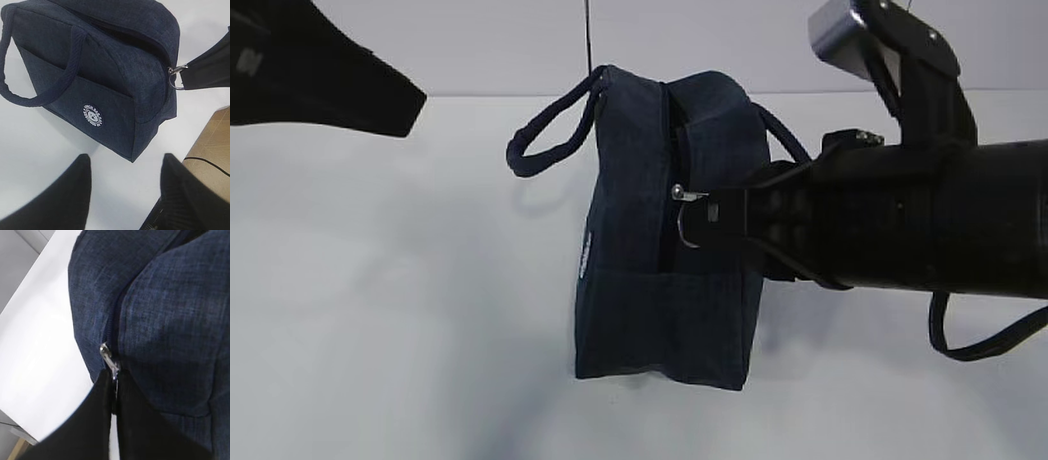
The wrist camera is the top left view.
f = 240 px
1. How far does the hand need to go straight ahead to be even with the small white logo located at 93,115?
16.3 centimeters.
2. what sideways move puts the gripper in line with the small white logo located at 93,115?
Left: 3.8 centimeters.
